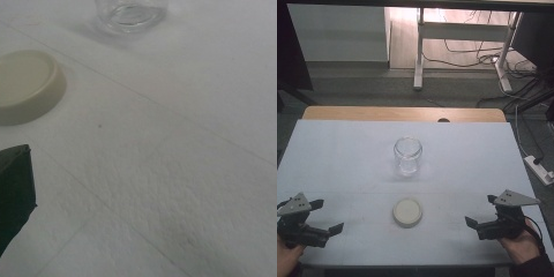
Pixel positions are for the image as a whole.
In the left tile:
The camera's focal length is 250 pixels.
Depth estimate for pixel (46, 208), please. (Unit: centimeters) I'd say 16.6 centimeters.
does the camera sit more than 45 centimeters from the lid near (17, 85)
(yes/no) no
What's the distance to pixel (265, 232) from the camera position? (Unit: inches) About 5.7 inches from the camera.
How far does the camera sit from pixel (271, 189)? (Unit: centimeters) Looks like 16.0 centimeters.
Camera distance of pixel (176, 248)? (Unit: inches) 5.7 inches, roughly.
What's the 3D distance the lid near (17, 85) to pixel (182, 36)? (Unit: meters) It's about 0.177 meters.
